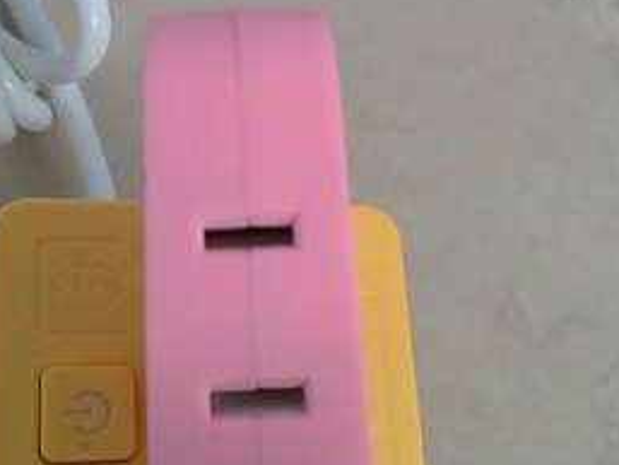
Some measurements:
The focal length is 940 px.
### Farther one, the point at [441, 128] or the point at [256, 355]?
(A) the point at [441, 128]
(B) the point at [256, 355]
A

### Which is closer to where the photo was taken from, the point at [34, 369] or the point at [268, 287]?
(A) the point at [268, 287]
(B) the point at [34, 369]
A

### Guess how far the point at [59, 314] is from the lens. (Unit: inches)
5 in

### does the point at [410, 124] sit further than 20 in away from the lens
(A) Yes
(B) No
B

